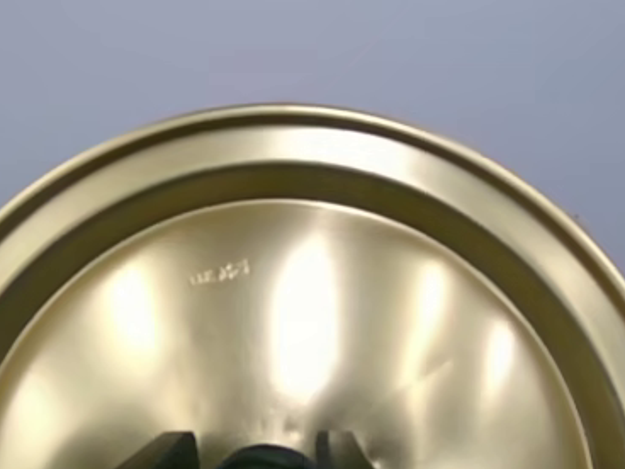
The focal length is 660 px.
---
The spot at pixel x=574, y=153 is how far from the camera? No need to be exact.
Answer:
42 centimeters.
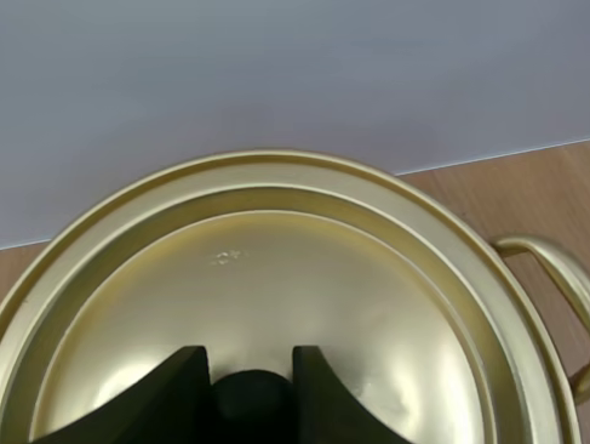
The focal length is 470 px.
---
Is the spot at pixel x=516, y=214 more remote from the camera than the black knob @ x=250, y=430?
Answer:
Yep.
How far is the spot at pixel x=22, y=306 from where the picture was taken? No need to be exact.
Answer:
15 centimeters.
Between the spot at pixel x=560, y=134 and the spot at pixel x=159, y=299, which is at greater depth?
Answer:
The spot at pixel x=560, y=134.
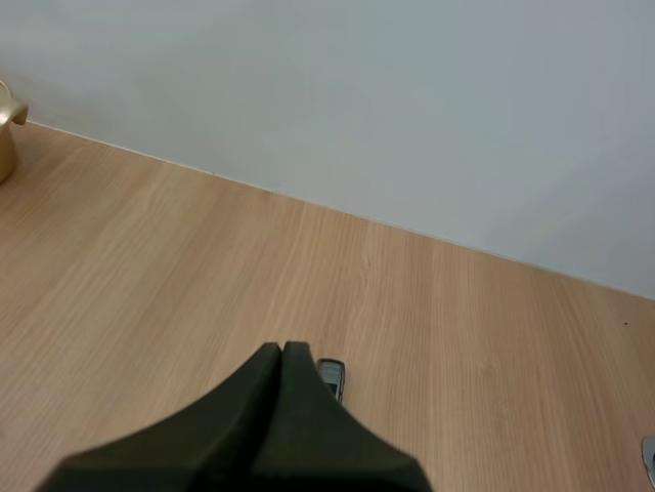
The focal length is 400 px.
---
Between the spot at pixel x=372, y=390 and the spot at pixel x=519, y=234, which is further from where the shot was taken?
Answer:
The spot at pixel x=519, y=234.
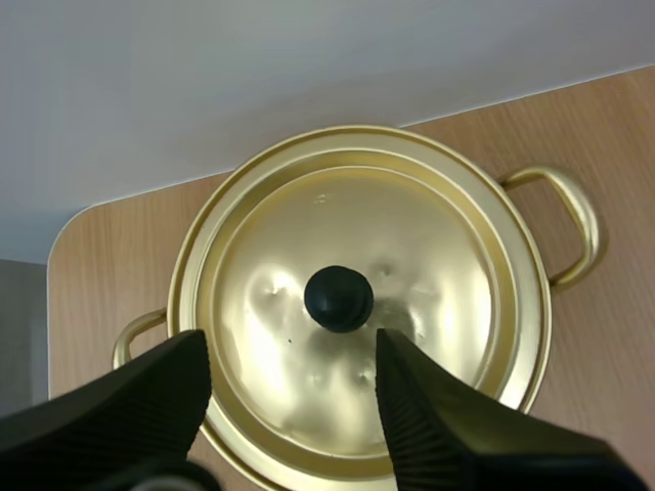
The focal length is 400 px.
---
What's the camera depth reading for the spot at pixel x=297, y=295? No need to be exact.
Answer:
19 centimeters.
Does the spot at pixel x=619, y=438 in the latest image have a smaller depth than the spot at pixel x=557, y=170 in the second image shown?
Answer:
Yep.
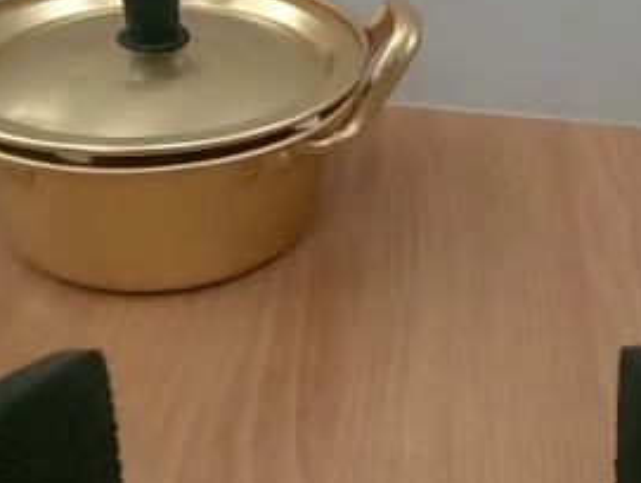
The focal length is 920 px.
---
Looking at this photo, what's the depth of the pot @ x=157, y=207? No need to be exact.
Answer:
33 centimeters.
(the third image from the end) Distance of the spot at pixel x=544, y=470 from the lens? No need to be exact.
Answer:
33 centimeters.
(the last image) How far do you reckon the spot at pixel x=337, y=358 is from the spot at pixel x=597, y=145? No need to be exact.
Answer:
20 centimeters.
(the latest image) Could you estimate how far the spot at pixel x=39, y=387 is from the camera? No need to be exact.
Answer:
10 centimeters.
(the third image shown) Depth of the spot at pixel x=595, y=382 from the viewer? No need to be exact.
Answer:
40 centimeters.
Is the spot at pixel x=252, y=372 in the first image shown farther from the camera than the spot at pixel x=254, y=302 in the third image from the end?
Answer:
Nope.
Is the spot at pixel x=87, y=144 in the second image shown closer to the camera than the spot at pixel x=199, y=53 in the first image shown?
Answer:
Yep.
